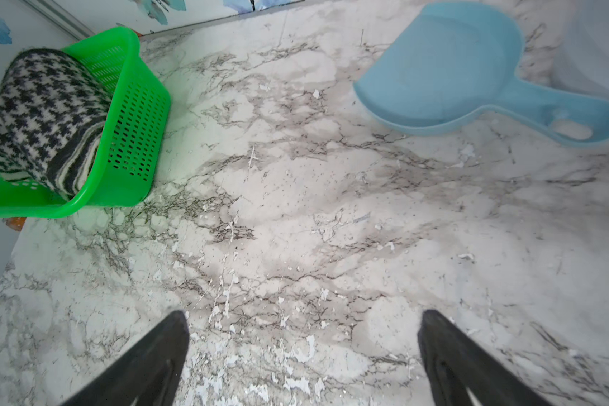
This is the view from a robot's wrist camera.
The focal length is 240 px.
how far is the cloth at pixel (41, 136) in front of gripper along the direction its pointing About 25.1 centimetres.
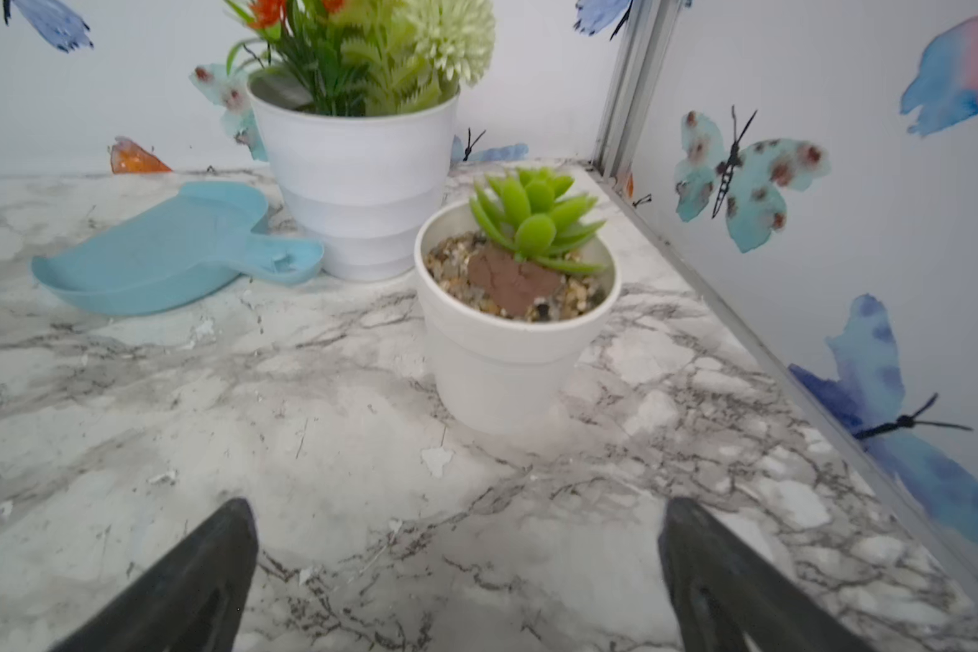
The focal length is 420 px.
how far is the small artificial plant at pixel (533, 224) in front of gripper along the direction its pointing About 9.3 centimetres.
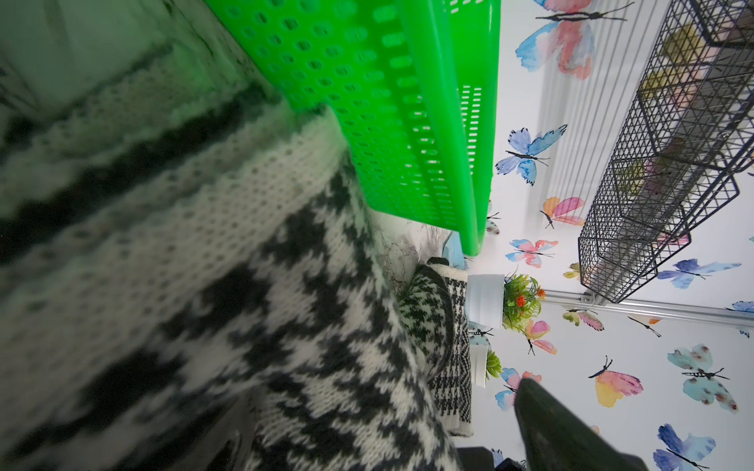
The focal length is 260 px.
how far is the green basket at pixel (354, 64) in front of gripper along the direction its pointing About 4.5 centimetres.
